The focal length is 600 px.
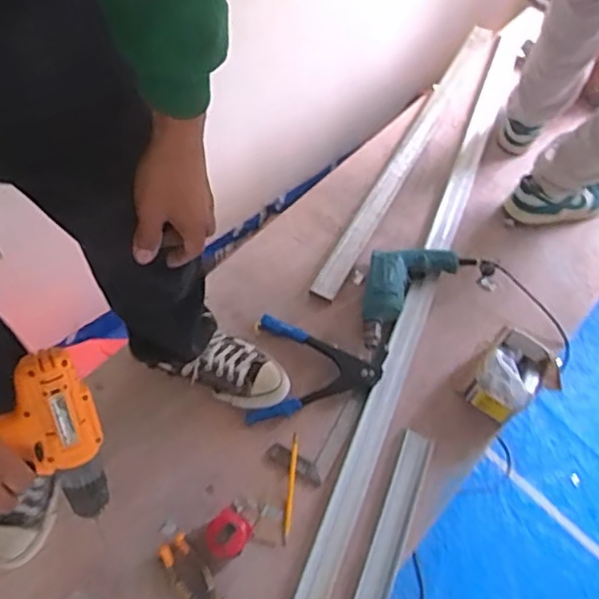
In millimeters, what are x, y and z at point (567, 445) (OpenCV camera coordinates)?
(749, 408, 1681)

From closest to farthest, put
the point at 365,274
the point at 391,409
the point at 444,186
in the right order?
the point at 391,409, the point at 365,274, the point at 444,186

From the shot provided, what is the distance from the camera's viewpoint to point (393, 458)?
39.72 inches

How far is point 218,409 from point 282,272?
318 mm

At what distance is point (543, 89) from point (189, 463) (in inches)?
39.27

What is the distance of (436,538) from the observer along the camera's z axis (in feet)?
5.19

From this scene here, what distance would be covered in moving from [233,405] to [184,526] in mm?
214

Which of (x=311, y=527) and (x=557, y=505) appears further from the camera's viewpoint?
(x=557, y=505)

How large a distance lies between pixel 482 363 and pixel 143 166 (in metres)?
0.72

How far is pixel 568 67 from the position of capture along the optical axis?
3.815 ft

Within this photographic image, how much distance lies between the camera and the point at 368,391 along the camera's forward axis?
104.5 cm

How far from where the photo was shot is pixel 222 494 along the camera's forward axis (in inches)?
38.11

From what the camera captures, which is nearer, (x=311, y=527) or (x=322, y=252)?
(x=311, y=527)

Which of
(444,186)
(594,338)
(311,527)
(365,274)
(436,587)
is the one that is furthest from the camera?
(594,338)

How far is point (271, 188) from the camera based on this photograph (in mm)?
2053

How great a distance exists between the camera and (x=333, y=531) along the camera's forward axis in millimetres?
935

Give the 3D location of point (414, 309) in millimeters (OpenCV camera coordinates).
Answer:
(217, 19, 1134)

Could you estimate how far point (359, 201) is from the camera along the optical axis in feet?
4.17

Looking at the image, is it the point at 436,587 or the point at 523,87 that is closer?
the point at 523,87

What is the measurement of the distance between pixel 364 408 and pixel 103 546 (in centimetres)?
47.0

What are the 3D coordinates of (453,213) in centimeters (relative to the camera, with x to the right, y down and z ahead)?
(31.6, -17.6, 123.6)

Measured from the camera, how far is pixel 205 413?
1055mm

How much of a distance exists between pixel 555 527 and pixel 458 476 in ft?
2.50
